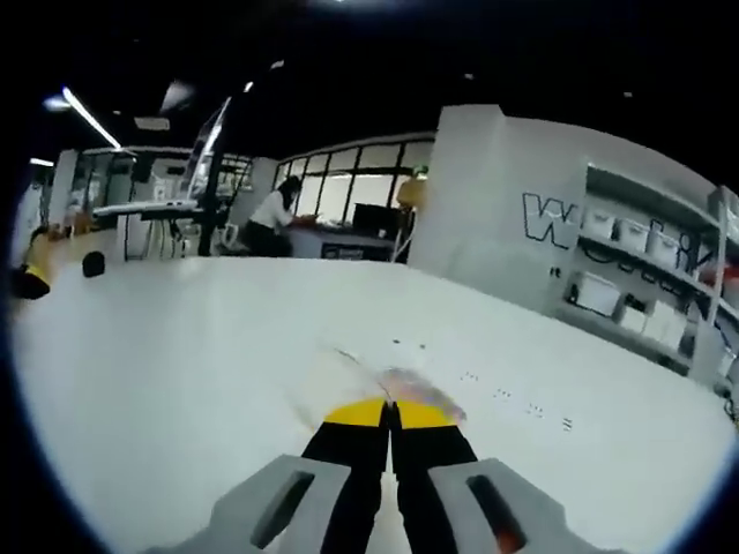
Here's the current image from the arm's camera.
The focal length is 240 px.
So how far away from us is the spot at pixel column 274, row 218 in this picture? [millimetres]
It's 2333 millimetres away.
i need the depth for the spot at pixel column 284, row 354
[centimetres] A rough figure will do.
23 centimetres from the camera.
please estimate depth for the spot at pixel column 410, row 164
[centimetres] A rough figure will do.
The depth is 355 centimetres.
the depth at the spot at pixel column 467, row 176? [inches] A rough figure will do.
Depth: 93 inches.
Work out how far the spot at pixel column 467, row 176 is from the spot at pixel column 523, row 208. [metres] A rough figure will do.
It comes to 0.71 metres.
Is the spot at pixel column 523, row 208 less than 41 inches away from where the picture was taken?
No
